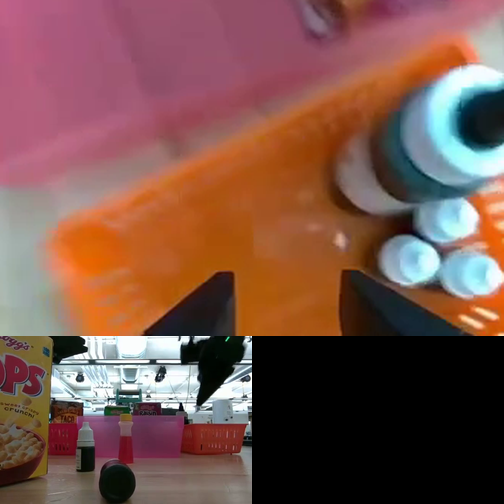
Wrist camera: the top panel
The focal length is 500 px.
How much should the claw move across and up or down to aim at the black-capped bottle at column 437, row 130?
A. right 3 centimeters, up 3 centimeters B. left 3 centimeters, up 3 centimeters C. right 3 centimeters, down 3 centimeters D. left 3 centimeters, down 3 centimeters
=> A
you're the gripper. is the orange tray at column 163, row 268 less than 5.2 centimeters from your fingertips?
A. Yes B. No
=> B
how far ahead along the gripper direction is the black-capped bottle at column 437, row 130
Round it.
=> 2 centimeters
